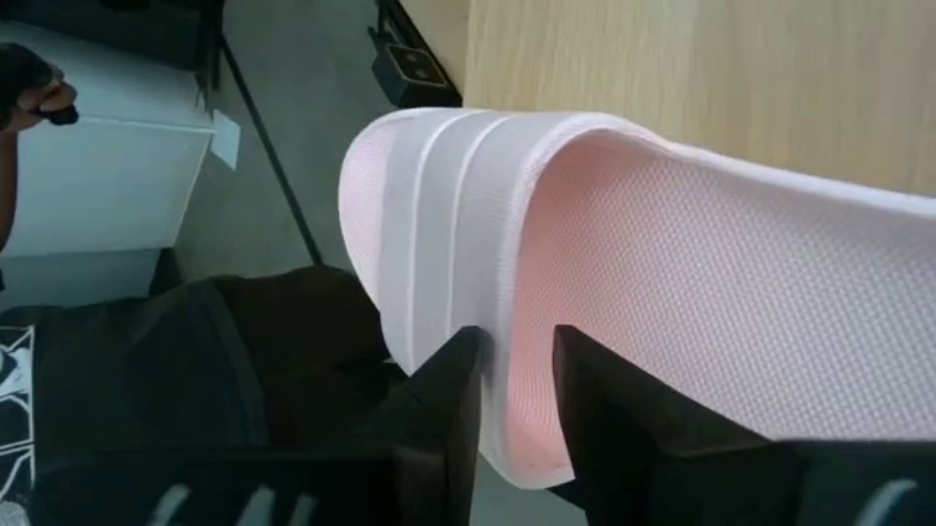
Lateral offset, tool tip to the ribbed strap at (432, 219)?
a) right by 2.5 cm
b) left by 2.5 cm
b

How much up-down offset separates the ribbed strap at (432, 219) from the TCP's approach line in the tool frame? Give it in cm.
Up by 1.7 cm.

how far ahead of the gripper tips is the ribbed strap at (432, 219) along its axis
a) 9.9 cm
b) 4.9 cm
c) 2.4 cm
b

